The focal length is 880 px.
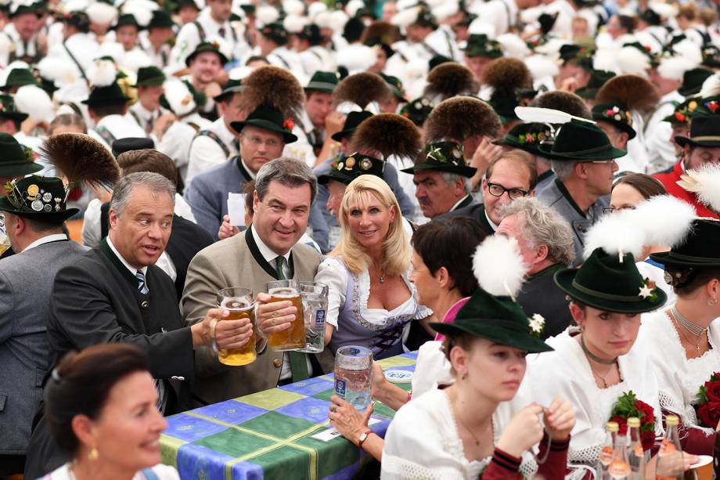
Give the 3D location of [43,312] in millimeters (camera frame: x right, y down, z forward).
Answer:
(-1569, 361, 4344)

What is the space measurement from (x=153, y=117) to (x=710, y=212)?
692 centimetres

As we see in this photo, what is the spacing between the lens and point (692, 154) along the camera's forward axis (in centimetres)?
670

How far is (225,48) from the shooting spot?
1279 cm

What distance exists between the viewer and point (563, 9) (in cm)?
1680

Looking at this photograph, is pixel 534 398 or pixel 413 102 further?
pixel 413 102

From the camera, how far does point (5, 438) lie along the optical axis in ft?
14.0

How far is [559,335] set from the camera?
3787 millimetres

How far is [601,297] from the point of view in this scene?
345 cm

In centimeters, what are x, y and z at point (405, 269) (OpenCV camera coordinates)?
(26, 17, 503)

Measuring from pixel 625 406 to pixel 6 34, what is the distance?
12548mm

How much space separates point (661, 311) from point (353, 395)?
5.17 ft

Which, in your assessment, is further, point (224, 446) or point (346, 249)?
point (346, 249)

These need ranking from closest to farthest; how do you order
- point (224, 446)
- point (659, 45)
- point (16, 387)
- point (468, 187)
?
point (224, 446) < point (16, 387) < point (468, 187) < point (659, 45)

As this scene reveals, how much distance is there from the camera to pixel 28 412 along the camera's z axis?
4.30m

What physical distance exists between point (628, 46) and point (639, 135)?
131 inches

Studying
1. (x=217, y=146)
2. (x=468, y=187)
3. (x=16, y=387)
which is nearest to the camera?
(x=16, y=387)

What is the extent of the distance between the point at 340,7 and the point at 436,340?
15525mm

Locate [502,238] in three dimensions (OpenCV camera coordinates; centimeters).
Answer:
(54, -1, 333)

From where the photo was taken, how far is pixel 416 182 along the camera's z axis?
6.40 meters

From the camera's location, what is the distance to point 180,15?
15922 mm

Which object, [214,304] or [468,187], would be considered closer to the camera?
[214,304]

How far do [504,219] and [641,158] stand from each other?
4.92 metres
